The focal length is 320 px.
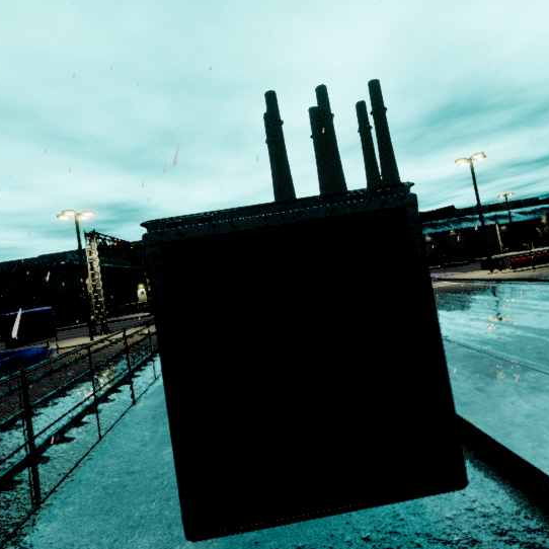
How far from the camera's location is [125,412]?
28.6ft

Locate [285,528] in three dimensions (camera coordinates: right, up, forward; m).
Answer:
(0.14, -3.37, 4.57)

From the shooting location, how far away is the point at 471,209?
71932mm

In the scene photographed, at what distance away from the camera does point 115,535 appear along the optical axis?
4.97 m

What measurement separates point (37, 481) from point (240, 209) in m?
5.68

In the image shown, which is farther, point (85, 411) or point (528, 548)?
point (85, 411)

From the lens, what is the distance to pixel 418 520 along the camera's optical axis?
4.33m

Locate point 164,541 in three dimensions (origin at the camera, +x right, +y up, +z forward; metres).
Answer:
(-1.51, -3.63, 4.70)

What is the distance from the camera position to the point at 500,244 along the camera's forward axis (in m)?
56.6

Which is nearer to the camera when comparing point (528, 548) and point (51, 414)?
point (528, 548)

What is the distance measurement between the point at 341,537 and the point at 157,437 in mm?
5187

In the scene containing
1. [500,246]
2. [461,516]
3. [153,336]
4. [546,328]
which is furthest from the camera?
[500,246]

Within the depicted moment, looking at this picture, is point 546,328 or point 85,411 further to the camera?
point 546,328

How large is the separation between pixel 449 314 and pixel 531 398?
32.8 ft

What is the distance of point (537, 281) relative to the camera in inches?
788

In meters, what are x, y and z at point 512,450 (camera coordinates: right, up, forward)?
(3.28, -2.40, 4.62)

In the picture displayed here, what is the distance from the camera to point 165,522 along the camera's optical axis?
5.06m

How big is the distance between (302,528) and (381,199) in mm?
4378

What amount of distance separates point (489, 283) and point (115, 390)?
24625 millimetres

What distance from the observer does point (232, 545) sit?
443 cm

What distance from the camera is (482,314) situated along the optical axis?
1415cm

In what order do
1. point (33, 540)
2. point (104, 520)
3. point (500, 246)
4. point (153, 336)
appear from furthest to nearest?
point (500, 246)
point (153, 336)
point (104, 520)
point (33, 540)

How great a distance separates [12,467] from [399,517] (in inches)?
259
